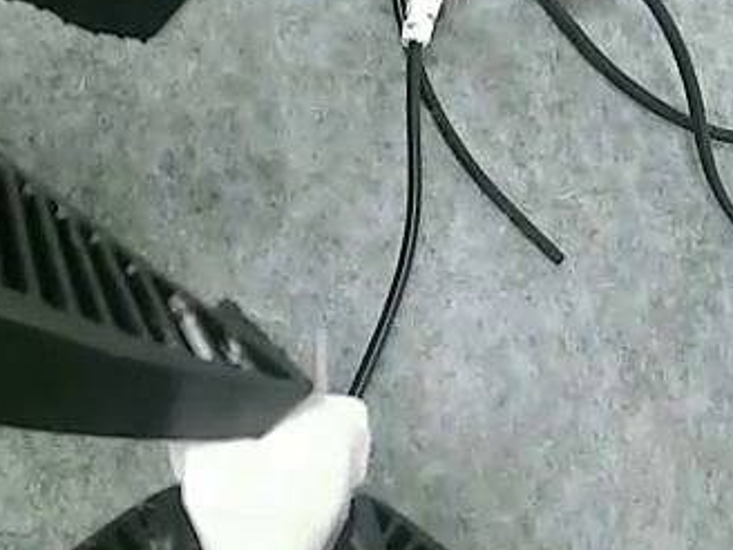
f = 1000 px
**Question:** what depth is the plug at (264, 508) at
Answer in inches. Format: JSON
**Answer:** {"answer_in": 5}

**Question:** what depth is the spot at pixel (524, 309) at
Answer in inches. Format: JSON
**Answer:** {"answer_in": 12}

**Question:** what depth is the spot at pixel (678, 200) at
Answer in inches. Format: JSON
**Answer:** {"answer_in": 13}

**Question:** what depth is the spot at pixel (680, 526) at
Answer in inches. Format: JSON
**Answer:** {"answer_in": 12}

**Question:** what depth is the spot at pixel (430, 530) at
Answer in inches. Format: JSON
**Answer:** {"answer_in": 11}

**Question:** what depth is the spot at pixel (718, 137) at
Answer in inches. Format: JSON
**Answer:** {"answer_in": 13}

